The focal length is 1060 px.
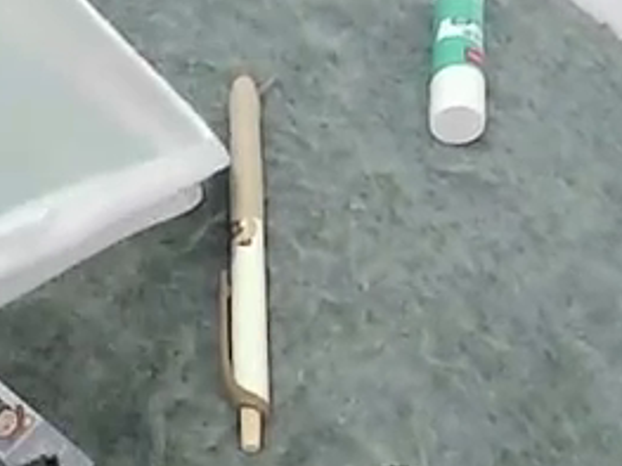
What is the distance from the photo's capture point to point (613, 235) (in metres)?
0.396

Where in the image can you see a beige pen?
[247,273]

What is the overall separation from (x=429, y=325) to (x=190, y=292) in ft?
0.258

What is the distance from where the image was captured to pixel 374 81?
1.360 feet

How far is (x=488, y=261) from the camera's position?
36.9 centimetres

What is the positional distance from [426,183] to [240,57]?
8.3 cm

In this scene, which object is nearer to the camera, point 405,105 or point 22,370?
point 22,370

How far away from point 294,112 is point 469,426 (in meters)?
0.132

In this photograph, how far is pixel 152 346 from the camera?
0.301 meters

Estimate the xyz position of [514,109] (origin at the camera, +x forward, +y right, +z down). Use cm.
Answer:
(42.4, 7.6, -4.6)

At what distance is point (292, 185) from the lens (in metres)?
0.367

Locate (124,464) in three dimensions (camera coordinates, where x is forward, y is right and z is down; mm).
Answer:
(274, -49, 61)

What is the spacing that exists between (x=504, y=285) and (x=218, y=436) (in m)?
0.122

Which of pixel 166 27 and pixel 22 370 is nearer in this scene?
pixel 22 370

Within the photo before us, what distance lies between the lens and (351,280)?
34.7 cm

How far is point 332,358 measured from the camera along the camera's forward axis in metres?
0.325

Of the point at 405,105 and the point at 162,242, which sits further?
the point at 405,105

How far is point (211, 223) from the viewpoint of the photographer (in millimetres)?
339
